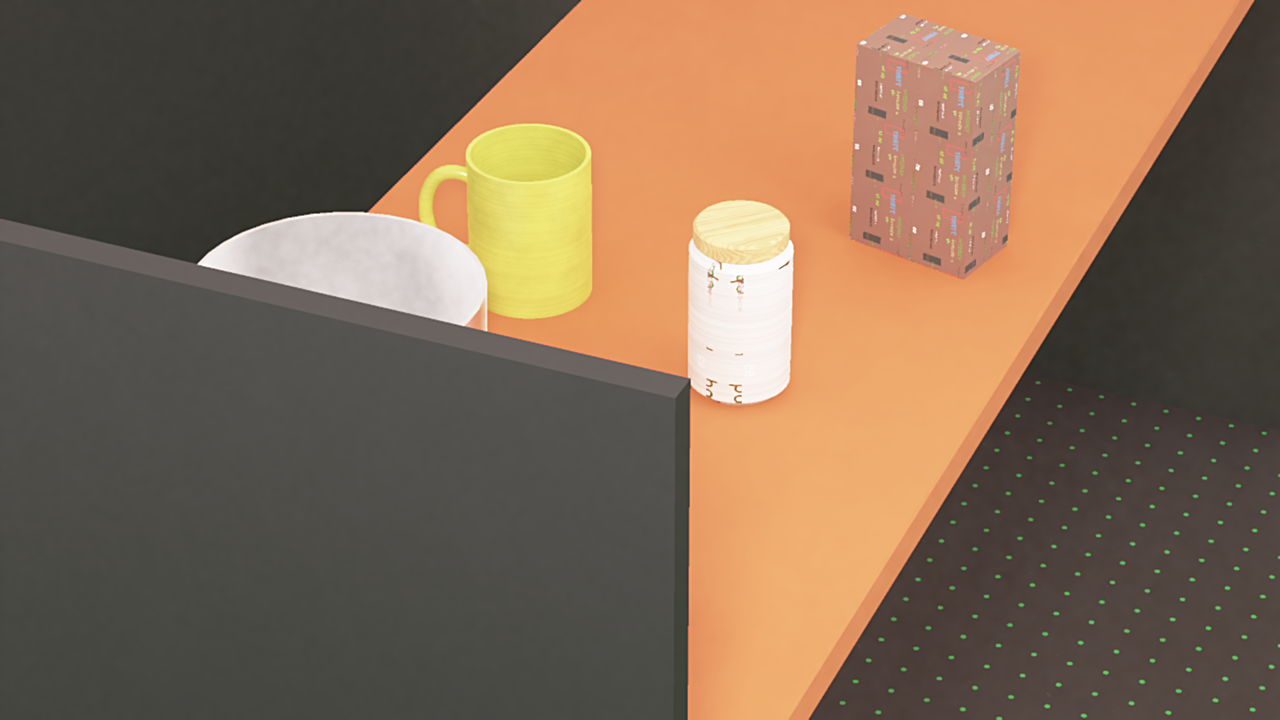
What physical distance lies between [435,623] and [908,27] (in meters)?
0.791

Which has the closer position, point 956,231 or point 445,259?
point 445,259

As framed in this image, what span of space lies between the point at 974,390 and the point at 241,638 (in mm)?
651

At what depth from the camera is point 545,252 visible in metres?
2.340

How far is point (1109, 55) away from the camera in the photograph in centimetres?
271.7

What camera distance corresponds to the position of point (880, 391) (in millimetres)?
2286

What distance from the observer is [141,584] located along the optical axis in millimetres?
1853

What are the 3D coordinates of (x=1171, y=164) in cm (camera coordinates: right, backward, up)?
(59.3, -367.1, 21.8)

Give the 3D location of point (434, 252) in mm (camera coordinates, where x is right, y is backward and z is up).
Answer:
(-141, -2254, 74)

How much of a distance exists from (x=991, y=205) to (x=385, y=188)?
1101 mm

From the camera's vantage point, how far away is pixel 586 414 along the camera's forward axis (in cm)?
166.0

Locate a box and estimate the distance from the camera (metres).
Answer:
(933, 144), 2.373 metres

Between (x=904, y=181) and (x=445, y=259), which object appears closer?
(x=445, y=259)

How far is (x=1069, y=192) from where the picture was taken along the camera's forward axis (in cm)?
252.2

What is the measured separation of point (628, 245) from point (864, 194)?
0.180m

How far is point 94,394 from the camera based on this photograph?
5.882ft

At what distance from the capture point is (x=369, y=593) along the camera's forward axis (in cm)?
178.4
